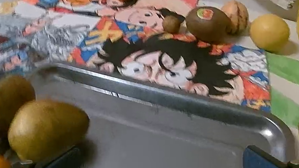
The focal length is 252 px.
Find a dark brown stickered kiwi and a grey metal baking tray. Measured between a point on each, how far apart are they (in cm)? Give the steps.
Dark brown stickered kiwi: pixel (208, 22), depth ≈ 33.9 cm
Grey metal baking tray: pixel (159, 101), depth ≈ 26.3 cm
Gap across the image ≈ 12.5 cm
Depth gap = 33.9 − 26.3 = 7.6 cm
Straight-line distance = √(gap across the image² + depth gap²) = √(12.5² + 7.6²) = 14.6 cm
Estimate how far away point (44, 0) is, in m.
0.449
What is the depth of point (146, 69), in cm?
30.9
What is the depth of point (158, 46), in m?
0.350
